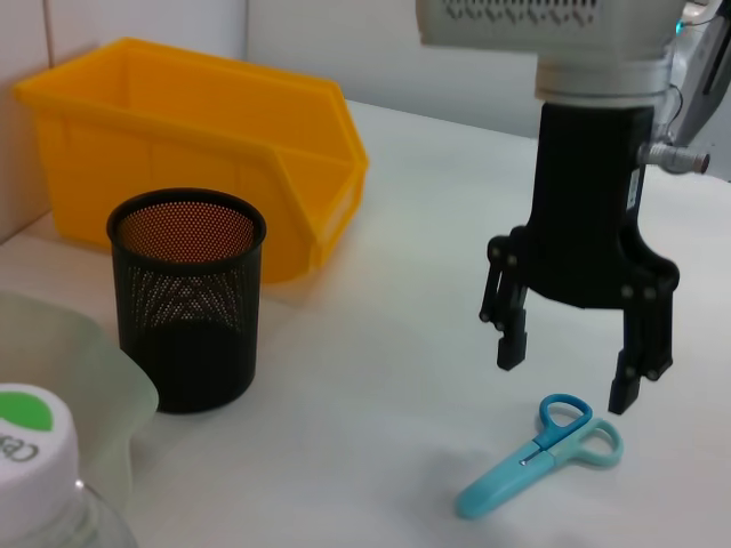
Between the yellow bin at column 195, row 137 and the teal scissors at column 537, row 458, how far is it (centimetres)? around 28.4 centimeters
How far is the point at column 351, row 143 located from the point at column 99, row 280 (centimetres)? around 21.9 centimeters
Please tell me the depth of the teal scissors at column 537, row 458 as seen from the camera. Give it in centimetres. around 39.4 centimeters
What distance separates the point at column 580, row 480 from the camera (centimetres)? around 39.4 centimeters
